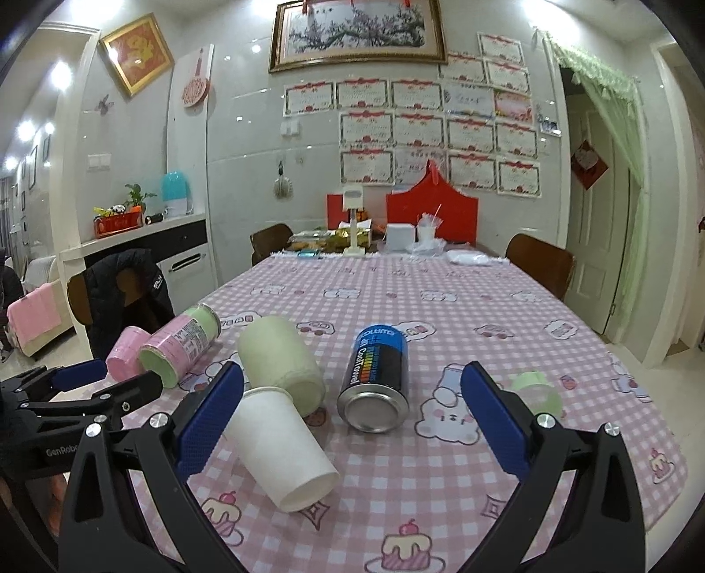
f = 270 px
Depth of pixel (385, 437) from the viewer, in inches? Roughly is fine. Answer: 9
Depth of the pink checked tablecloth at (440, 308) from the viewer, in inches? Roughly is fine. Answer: 20
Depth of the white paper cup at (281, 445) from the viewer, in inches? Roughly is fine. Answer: 6
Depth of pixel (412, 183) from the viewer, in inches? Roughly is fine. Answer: 50
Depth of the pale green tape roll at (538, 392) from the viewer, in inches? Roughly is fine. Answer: 8
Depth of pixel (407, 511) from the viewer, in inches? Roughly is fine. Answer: 6
